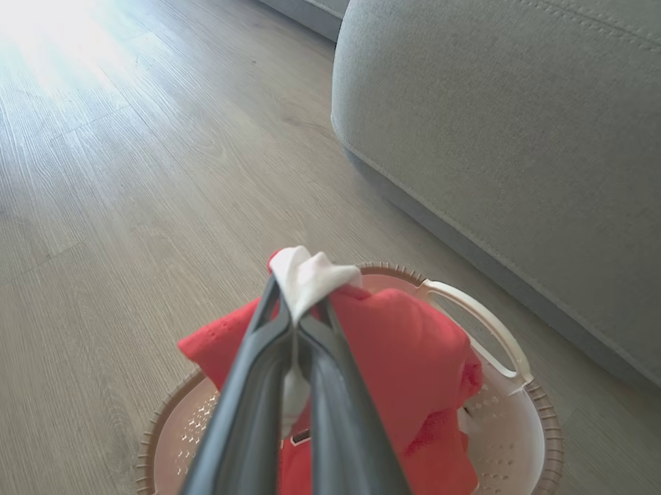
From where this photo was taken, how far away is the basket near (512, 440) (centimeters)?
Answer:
30.2 cm
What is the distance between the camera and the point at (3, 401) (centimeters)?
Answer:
39.6 cm
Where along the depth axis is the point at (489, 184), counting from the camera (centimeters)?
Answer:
34.5 cm
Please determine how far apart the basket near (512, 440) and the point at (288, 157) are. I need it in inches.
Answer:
20.7 in
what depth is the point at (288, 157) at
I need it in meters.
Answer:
0.629 m
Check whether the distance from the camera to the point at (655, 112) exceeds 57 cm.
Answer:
no
